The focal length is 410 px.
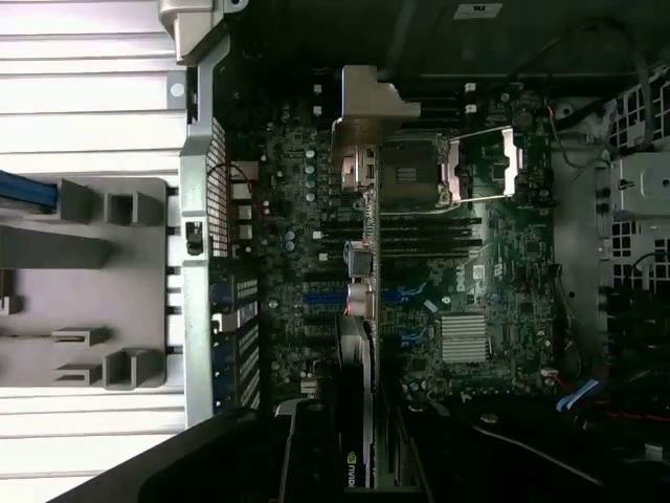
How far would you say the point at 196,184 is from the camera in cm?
24.6

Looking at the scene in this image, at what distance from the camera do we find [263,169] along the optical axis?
395 millimetres

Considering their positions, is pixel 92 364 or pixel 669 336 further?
pixel 92 364

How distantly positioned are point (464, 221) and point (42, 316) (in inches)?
16.75

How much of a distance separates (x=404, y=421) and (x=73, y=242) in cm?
35.9

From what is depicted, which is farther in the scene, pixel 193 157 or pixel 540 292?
pixel 540 292

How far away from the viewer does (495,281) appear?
0.40 m

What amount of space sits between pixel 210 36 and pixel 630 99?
0.38 meters

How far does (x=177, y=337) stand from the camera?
0.41 metres

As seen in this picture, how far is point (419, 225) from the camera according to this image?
0.40 metres

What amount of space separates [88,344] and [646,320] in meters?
0.48

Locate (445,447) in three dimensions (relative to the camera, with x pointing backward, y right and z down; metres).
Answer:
(-0.089, 0.024, 0.042)

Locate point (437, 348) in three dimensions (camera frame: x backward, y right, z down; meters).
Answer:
(-0.395, 0.099, 0.088)

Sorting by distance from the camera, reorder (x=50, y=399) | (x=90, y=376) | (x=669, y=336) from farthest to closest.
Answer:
(x=50, y=399) > (x=90, y=376) > (x=669, y=336)

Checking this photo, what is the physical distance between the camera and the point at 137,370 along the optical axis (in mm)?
370

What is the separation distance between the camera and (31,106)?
0.42 metres

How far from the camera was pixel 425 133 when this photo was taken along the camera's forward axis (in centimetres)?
39.8

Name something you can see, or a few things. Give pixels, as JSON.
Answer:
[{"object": "silver bracket", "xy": [369, 116]}]
